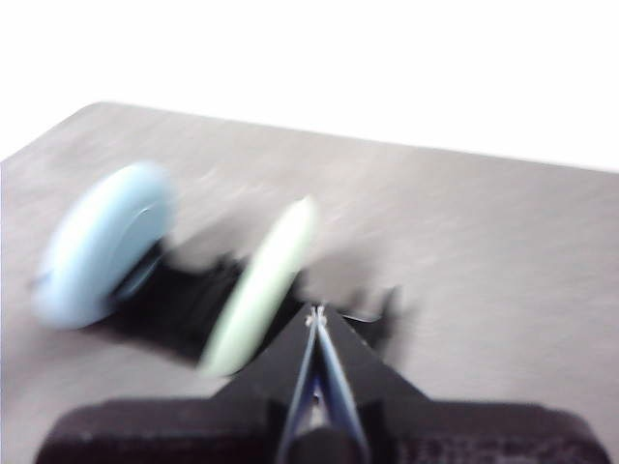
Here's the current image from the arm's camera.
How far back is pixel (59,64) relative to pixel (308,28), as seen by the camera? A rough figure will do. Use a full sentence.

Compared with pixel (308,28), pixel (59,64) is farther from the lens by 27 cm.

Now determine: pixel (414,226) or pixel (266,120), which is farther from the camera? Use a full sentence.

Checking pixel (414,226) against pixel (266,120), the farther from the camera turns out to be pixel (266,120).

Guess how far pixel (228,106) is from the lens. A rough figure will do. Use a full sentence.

Pixel (228,106) appears at a camera distance of 92 cm.

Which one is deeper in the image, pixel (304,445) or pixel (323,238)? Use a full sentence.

Between pixel (323,238) and pixel (304,445), the one lying at greater depth is pixel (323,238).

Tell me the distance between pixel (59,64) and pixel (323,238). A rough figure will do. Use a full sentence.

Pixel (59,64) and pixel (323,238) sit about 81 cm from each other.

